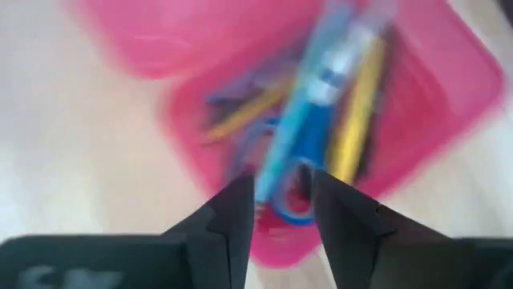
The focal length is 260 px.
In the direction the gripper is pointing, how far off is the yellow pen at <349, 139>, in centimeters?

7.4 cm

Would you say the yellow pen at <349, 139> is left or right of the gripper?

right

